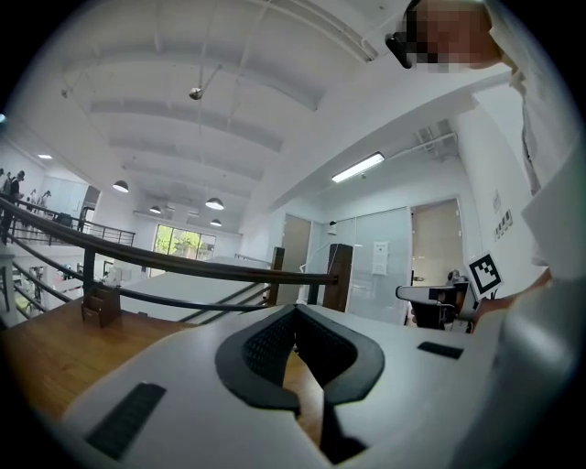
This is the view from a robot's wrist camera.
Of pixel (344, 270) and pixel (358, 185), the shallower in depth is pixel (344, 270).
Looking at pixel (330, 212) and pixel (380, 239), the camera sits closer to pixel (380, 239).
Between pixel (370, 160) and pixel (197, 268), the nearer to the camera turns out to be pixel (197, 268).
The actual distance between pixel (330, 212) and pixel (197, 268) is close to 13.0 ft.
